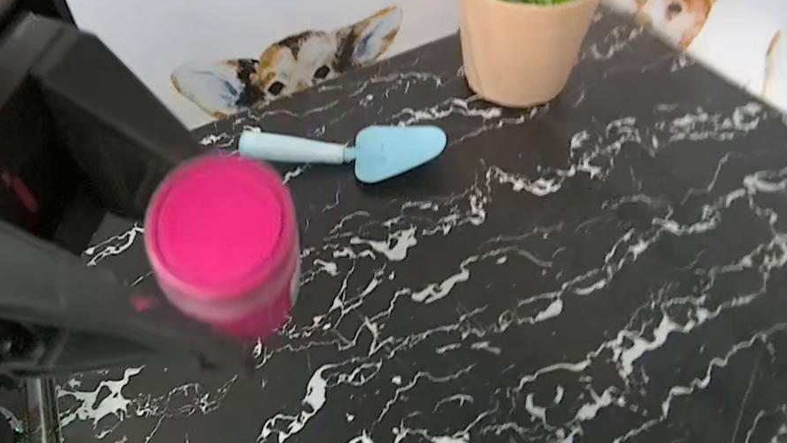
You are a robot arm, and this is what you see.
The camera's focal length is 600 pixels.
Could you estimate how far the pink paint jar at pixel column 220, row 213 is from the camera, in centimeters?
12.1
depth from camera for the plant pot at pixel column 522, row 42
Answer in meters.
0.552
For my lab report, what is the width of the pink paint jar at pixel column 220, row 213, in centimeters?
3.0
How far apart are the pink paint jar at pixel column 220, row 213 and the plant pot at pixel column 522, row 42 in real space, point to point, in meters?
0.487
